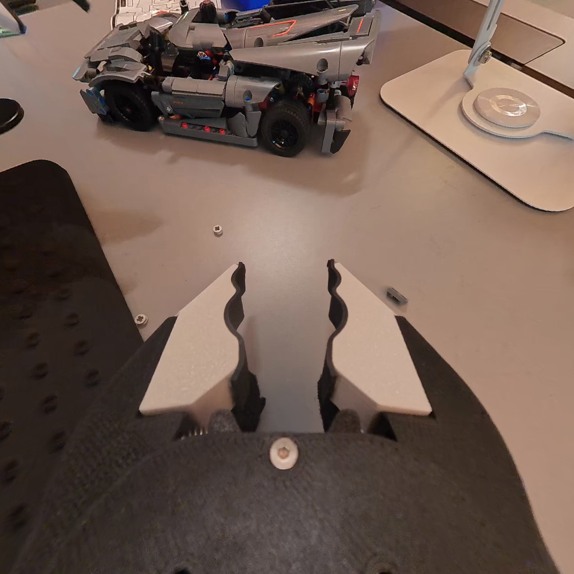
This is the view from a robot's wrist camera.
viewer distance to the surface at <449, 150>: 24.2 cm
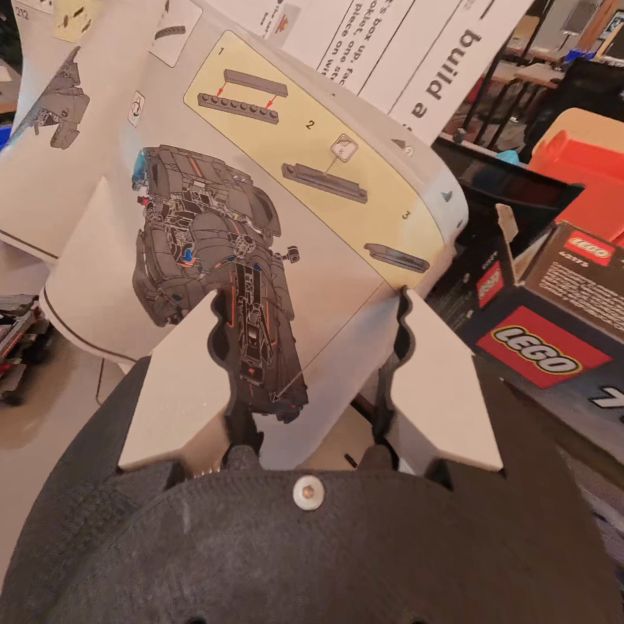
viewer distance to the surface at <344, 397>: 15.7 cm
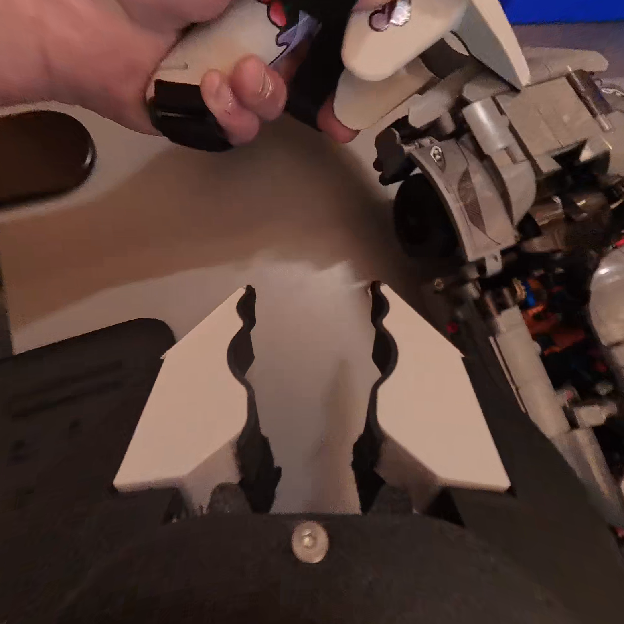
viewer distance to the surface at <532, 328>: 15.1 cm
